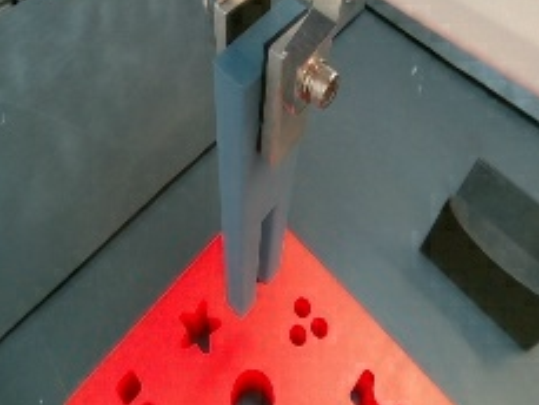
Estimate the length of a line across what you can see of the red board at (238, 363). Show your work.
Physical size: about 27.0 cm
Edge pixels: (100, 363), (415, 363)
Size in the image = 415 - 100 = 315 px
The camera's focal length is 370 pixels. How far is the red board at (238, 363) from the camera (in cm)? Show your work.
Distance from the camera = focal length * physical size / size in the image = 370 * 27.0 / 315 = 31.7 cm
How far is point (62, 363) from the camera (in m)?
0.371
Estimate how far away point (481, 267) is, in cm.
35.3
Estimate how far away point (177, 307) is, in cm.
34.0
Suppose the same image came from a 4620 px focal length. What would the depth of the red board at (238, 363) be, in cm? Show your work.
Distance from the camera = focal length * physical size / size in the image = 4620 * 27.0 / 315 = 396.0 cm
